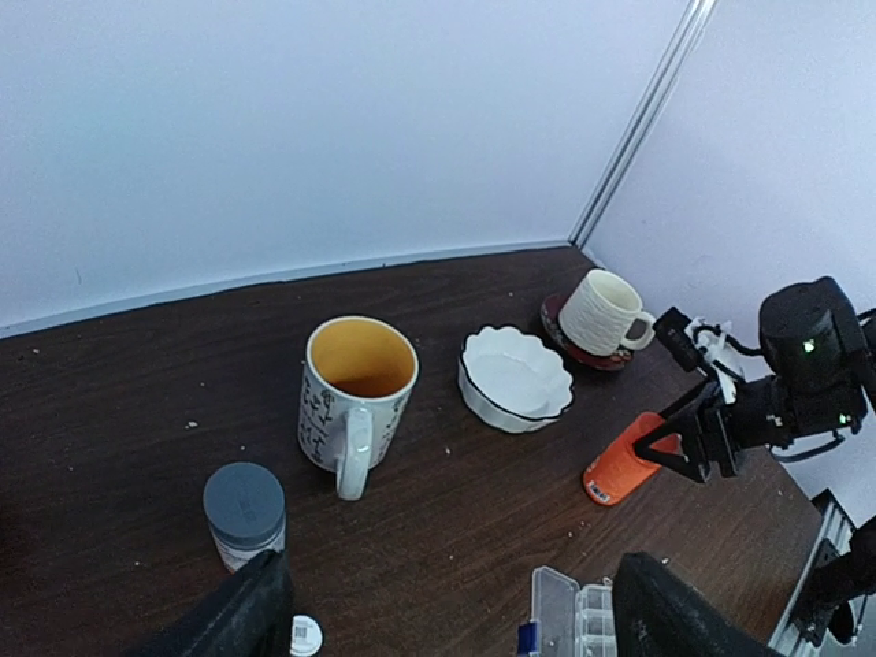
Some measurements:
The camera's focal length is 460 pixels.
1. Please estimate how far the yellow-lined mug seen at (360, 363) lies ahead of the gripper tips along its pointing axis. Round it. Say it as you would aloud.
Twenty-nine centimetres
2. Is the orange cylindrical bottle seen at (619, 471) to the gripper's left or to its right?
Right
3. What's the z-distance of the orange cylindrical bottle seen at (619, 471) from the camera? Round it. Say it as you would aloud.
Forty-three centimetres
4. Is the pointing axis of your fingers within 5 centimetres of the yellow-lined mug seen at (360, 363)? Answer yes or no.
No
